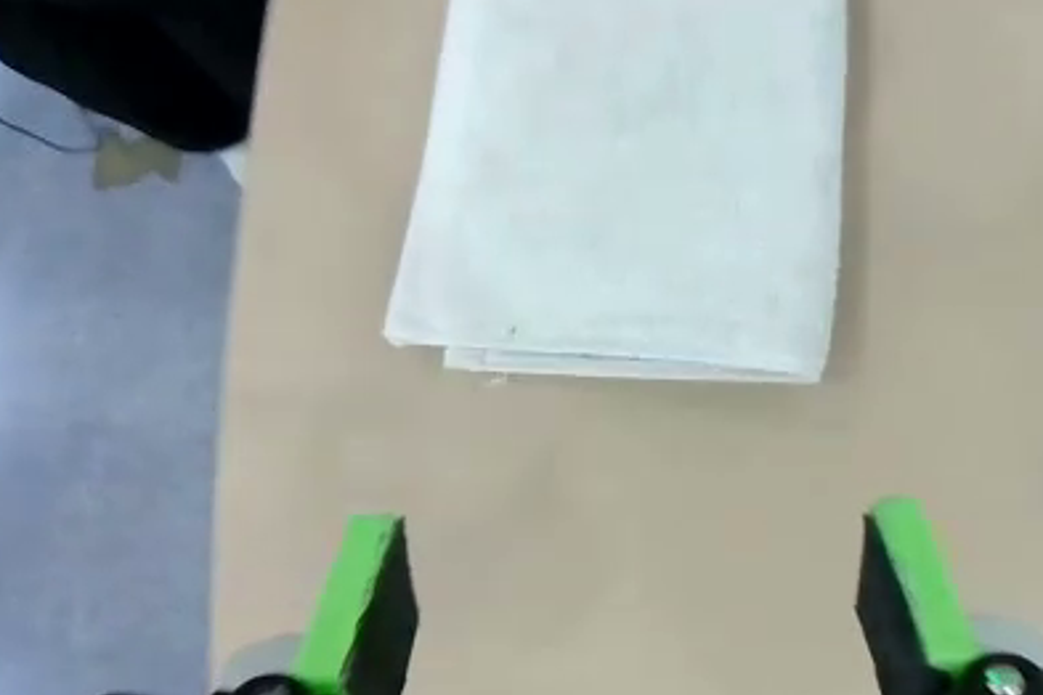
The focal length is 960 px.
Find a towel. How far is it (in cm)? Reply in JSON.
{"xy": [625, 213], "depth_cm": 38.3}
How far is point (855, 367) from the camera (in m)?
0.358
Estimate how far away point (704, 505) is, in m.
0.357
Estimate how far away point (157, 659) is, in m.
1.305
